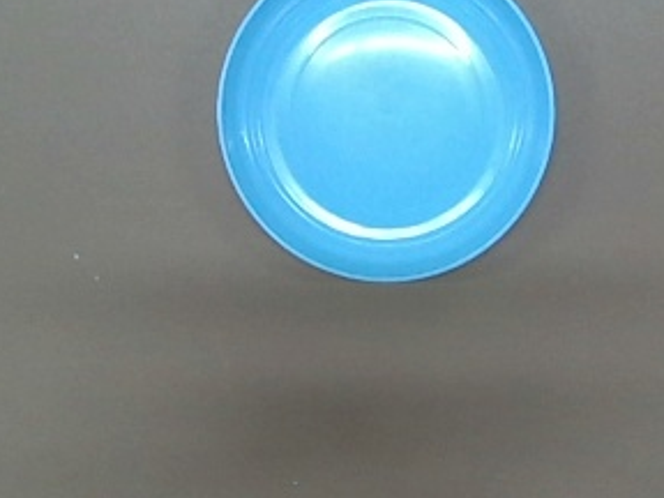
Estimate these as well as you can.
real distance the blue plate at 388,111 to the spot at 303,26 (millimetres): 71
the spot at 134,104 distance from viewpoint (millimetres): 555
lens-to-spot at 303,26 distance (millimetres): 530
